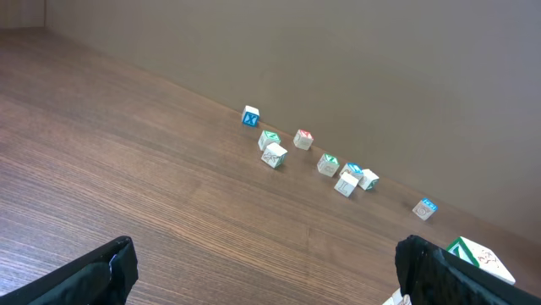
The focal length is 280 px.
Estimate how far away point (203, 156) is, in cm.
42.3
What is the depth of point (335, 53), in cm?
53.9
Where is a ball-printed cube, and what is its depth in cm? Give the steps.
Location: (273, 157)
Edges: (268, 163), (280, 146)
Size in the image = sqrt((280 - 268)**2 + (163 - 146)**2) = 21 px
Real size ~ 3.8 cm
Distance from the camera = focal length * real size / size in the image = 280 * 3.8 / 21 = 50.7 cm
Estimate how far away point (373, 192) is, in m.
0.559
